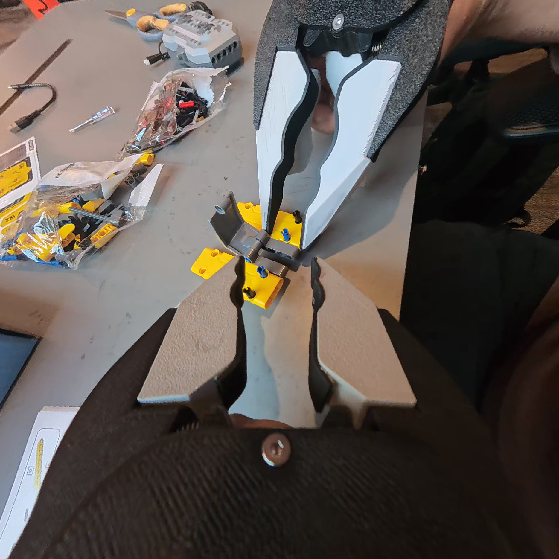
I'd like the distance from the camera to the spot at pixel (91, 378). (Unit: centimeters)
17.1 cm
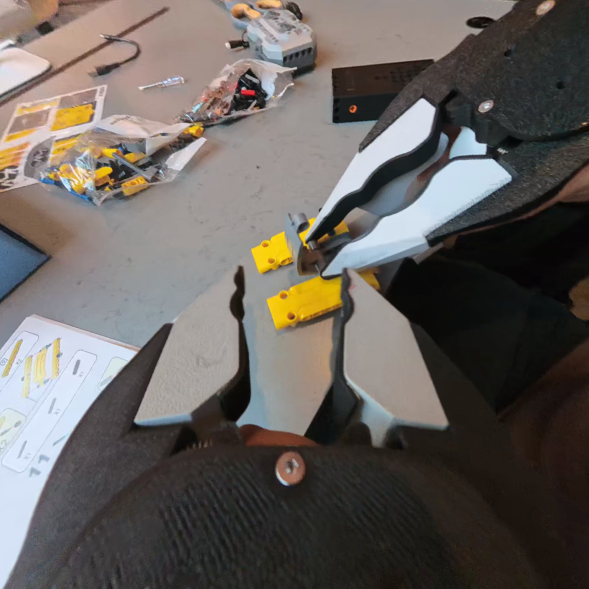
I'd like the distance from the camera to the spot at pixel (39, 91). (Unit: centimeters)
36.6 cm
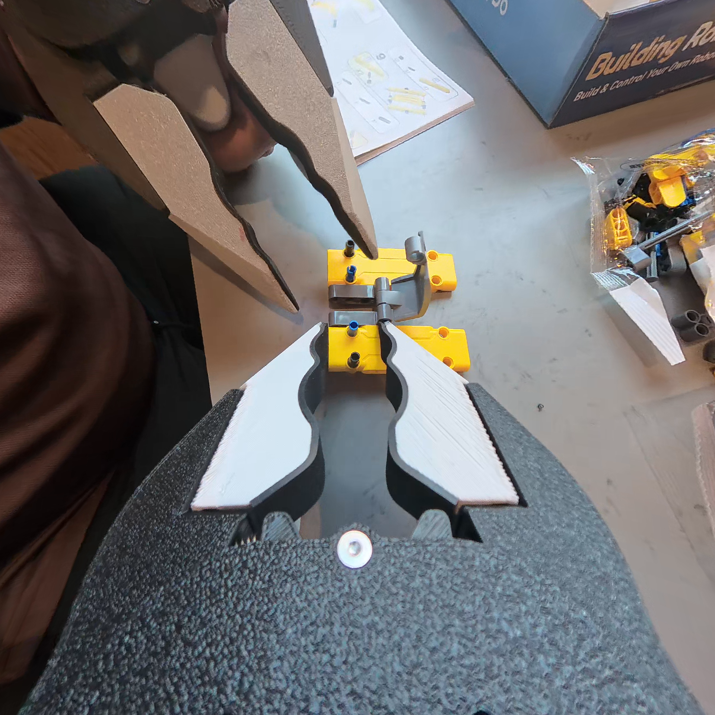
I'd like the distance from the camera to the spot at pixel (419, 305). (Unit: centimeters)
14.7 cm
